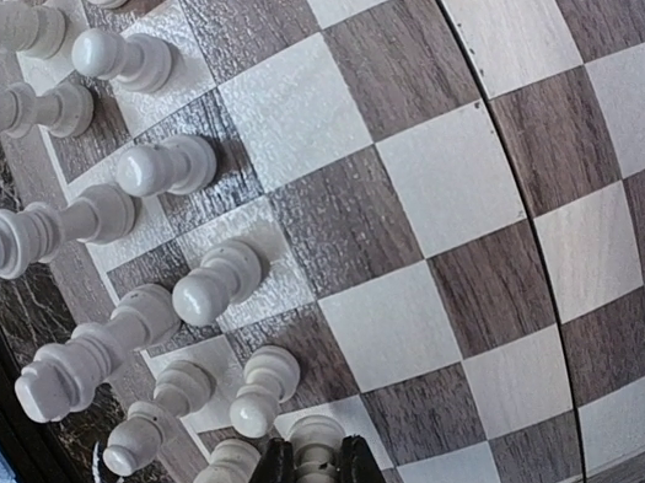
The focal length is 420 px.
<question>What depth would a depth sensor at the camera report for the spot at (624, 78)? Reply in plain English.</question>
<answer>The estimated depth of the spot at (624, 78) from the camera is 8.3 cm.</answer>
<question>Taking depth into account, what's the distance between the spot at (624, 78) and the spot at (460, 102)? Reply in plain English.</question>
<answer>Straight-line distance, the spot at (624, 78) to the spot at (460, 102): 4.6 cm.</answer>
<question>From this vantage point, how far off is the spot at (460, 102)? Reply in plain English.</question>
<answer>The range from the camera to the spot at (460, 102) is 9.2 cm.</answer>
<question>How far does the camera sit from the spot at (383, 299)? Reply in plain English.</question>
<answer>The estimated depth of the spot at (383, 299) from the camera is 10.6 cm.</answer>
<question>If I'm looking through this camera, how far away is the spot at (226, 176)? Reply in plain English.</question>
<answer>From where the picture was taken, the spot at (226, 176) is about 10.6 cm away.</answer>
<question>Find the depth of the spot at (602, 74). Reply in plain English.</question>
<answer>The distance from the camera to the spot at (602, 74) is 8.4 cm.</answer>
